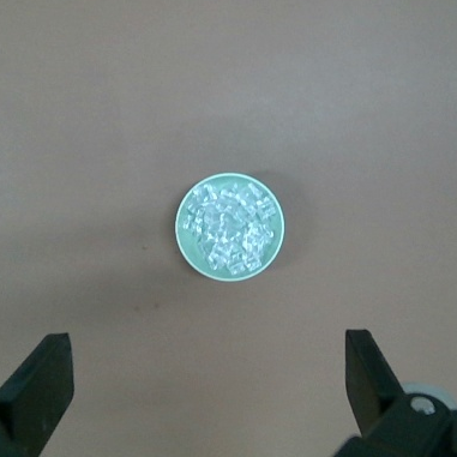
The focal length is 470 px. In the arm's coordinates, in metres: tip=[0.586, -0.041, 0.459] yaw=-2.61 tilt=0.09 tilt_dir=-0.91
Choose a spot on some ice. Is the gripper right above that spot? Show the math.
Ice: at (232, 227)
Spot straight below the gripper: (232, 209)
Gap right in the picture ≈ -0.002 m
Gap up in the picture ≈ -0.023 m
Picture right, in the arm's axes = (cos(yaw), sin(yaw)) = (cos(-2.61), sin(-2.61)) = (-0.862, -0.507)
Picture up, in the arm's axes = (-sin(yaw), cos(yaw)) = (0.507, -0.862)
Move = gap right × picture right + gap up × picture up = -0.002 × (-0.862, -0.507) + (-0.023) × (0.507, -0.862) = (-0.010, 0.021) m
Target = tip + move = (0.586, -0.041) + (-0.010, 0.021) = (0.576, -0.020) m
Length of the move = √((-0.010)² + 0.021²) = 0.023 m
Lined up (within 0.02 m)? 0.023 ≥ 0.02, so no
